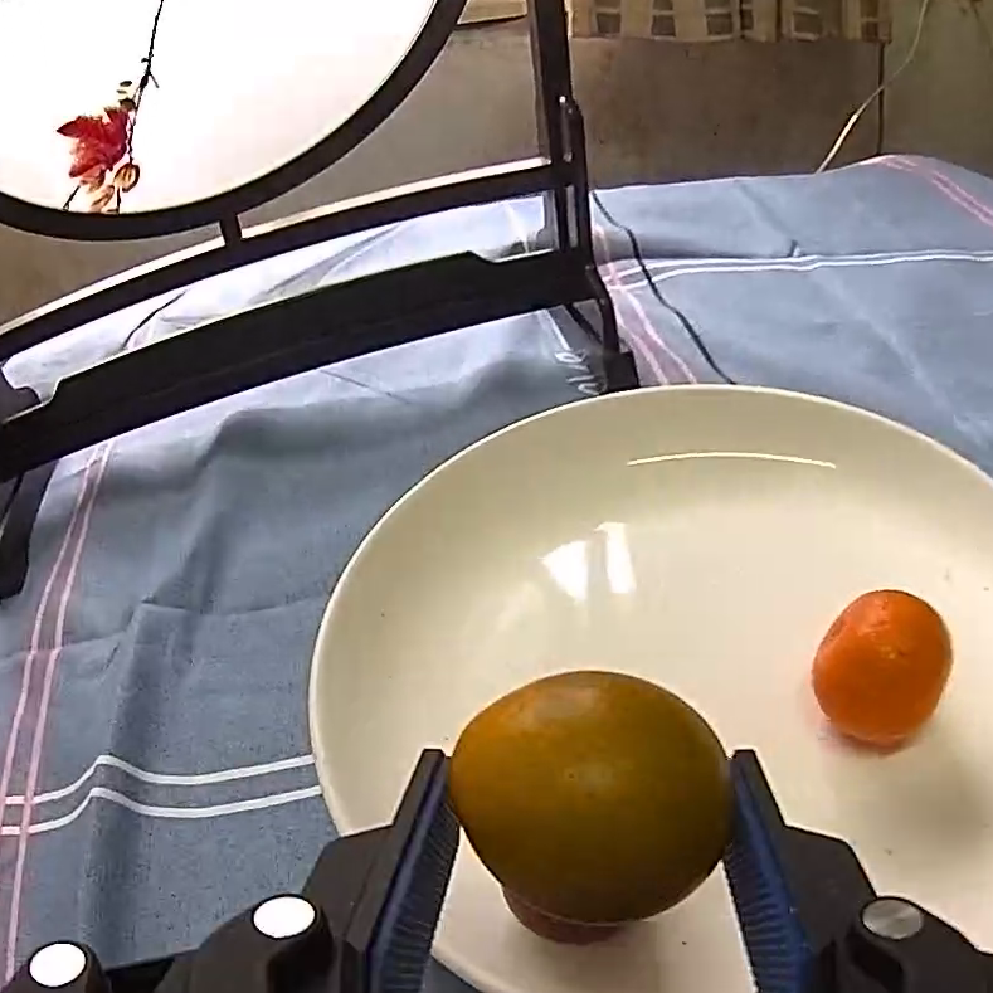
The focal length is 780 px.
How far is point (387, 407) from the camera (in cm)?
39.4
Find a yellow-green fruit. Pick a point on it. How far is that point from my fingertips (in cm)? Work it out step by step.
Where the fingertips would meet: at (584, 783), depth ≈ 13.1 cm
Yellow-green fruit: at (585, 784), depth ≈ 9.6 cm
Ahead = object depth - fingertip depth = 9.6 - 13.1 = -3.5 cm
Right of the fingertips ≈ 0.0 cm
Down from the fingertips ≈ -0.9 cm
Total distance = √(ahead² + right² + down²) = √((-3.5)² + 0.0² + (-0.9)²) = 3.6 cm
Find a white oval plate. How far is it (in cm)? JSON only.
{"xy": [684, 540], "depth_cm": 29.5}
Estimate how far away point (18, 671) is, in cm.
27.4
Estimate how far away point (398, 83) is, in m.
0.30
